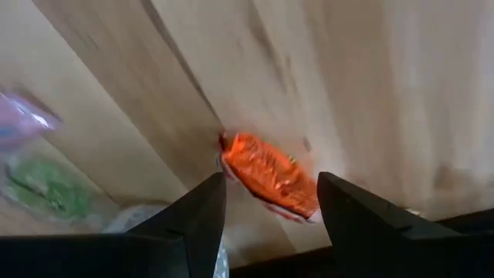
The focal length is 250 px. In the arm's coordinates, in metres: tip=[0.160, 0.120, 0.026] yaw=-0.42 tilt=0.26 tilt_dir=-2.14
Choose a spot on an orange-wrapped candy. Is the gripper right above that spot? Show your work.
Orange-wrapped candy: pixel (272, 174)
Spot straight below the gripper: (272, 127)
Error right in the image ≈ 0.000 m
Error up in the image ≈ -0.021 m
Image right, in the arm's axes = (cos(yaw), sin(yaw)) = (cos(-0.42), sin(-0.42)) = (0.913, -0.408)
Image up, in the arm's axes = (-sin(yaw), cos(yaw)) = (0.408, 0.913)
Move = error right × image right + error up × image up = 0.000 × (0.913, -0.408) + (-0.021) × (0.408, 0.913) = (-0.009, -0.019) m
Goal = tip + move = (0.160, 0.120) + (-0.009, -0.019) = (0.151, 0.101) m
Distance to move = √((-0.009)² + (-0.019)²) = 0.021 m
Lined up (within 0.02 m)? 0.021 ≥ 0.02, so no
